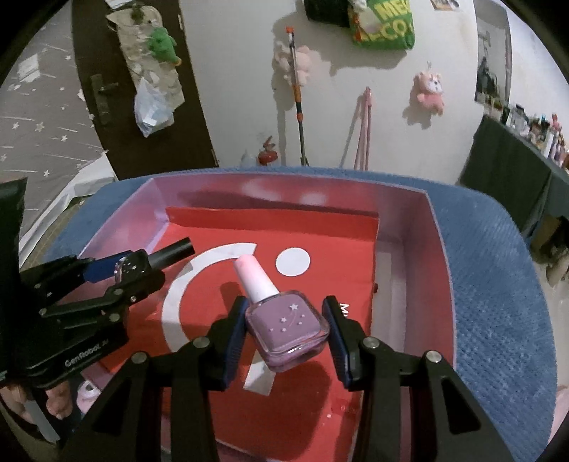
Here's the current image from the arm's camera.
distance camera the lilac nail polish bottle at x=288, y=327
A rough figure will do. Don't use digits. Ten centimetres.
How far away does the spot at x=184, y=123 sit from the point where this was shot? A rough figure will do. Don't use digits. One hundred seven centimetres.
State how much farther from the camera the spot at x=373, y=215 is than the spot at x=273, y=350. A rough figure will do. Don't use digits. Ten centimetres.
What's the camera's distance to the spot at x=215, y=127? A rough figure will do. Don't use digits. One hundred thirty-one centimetres.
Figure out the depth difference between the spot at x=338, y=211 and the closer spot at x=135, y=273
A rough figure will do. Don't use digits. Six centimetres.
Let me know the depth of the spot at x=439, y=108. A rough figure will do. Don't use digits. Seventy-seven centimetres.
